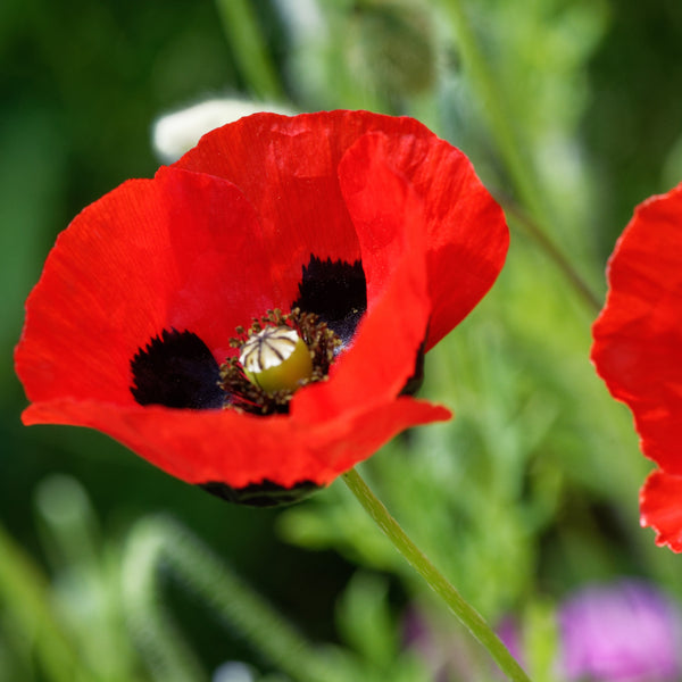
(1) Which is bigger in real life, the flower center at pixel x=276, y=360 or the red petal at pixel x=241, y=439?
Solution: the red petal
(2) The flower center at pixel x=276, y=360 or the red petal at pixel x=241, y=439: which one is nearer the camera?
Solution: the red petal
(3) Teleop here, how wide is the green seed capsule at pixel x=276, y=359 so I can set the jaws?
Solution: ~1.1 centimetres
